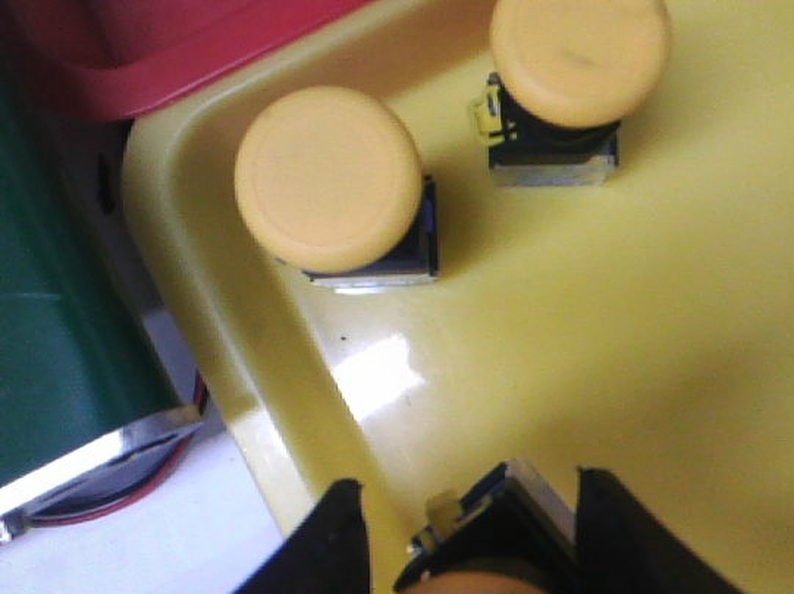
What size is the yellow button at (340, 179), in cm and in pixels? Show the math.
Physical span: about 3.8 cm
Endpoints: (235, 179), (421, 179)
Span in the image = 421 - 235 = 186 px
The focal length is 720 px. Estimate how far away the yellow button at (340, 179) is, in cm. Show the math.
Depth = focal length * physical span / span in the image = 720 * 3.8 / 186 = 14.7 cm
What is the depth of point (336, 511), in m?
0.100
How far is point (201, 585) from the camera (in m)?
0.220
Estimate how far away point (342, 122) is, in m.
0.147
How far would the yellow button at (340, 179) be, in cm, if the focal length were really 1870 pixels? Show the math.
Depth = focal length * physical span / span in the image = 1870 * 3.8 / 186 = 38.2 cm
